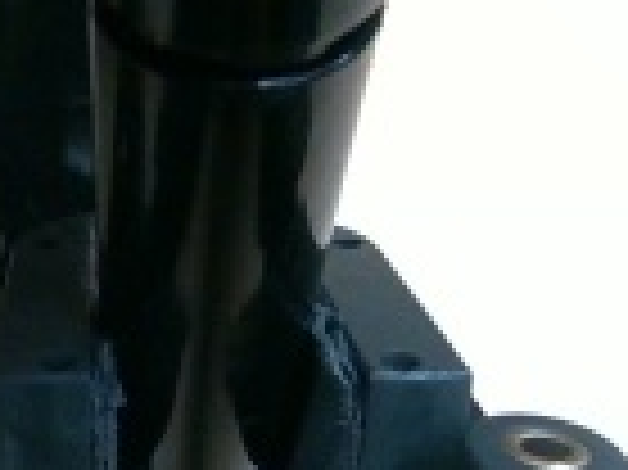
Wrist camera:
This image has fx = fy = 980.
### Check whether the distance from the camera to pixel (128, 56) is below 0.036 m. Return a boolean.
False

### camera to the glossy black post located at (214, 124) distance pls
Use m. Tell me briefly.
Roughly 0.066 m from the viewpoint.

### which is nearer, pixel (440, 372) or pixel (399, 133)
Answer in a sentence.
Pixel (440, 372) is closer.

